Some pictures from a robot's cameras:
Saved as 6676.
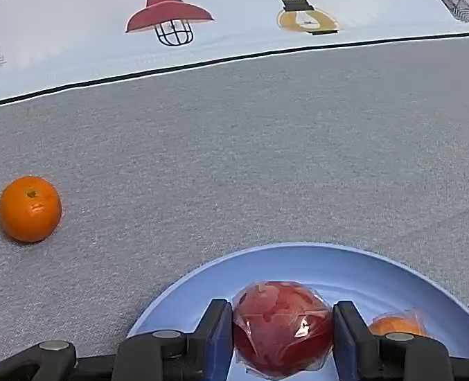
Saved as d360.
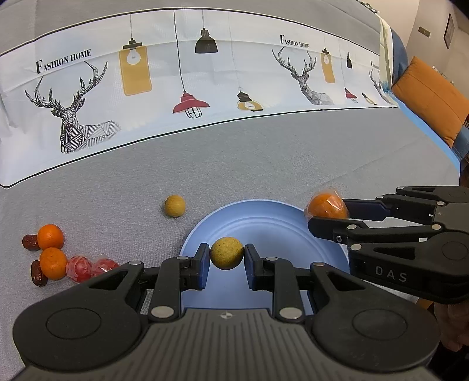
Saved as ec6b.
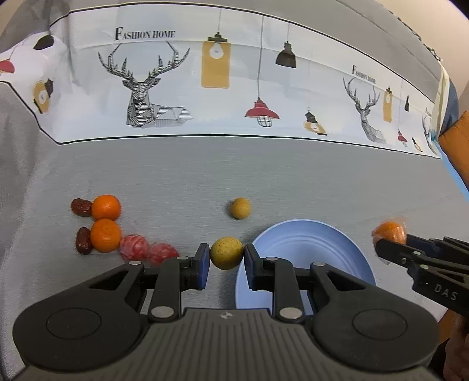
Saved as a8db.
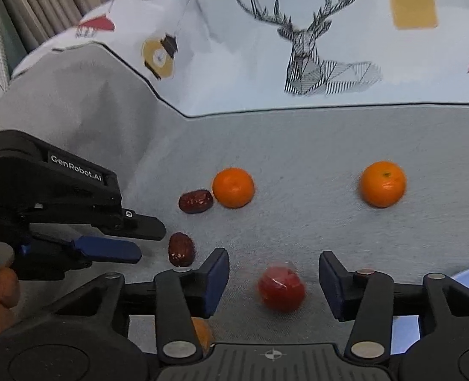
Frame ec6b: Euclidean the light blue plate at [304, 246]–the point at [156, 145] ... 10.9 in.
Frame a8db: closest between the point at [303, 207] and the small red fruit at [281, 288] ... The small red fruit at [281, 288].
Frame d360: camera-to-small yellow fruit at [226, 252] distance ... 5.5 in.
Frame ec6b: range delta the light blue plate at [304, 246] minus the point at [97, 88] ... -3.2 in.
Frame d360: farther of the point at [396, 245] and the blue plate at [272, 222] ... The blue plate at [272, 222].
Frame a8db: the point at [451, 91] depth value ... 11.3 in.
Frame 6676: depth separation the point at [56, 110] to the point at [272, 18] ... 4.7 in.
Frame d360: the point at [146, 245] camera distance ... 9.5 in.
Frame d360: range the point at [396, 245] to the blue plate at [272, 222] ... 7.3 in.
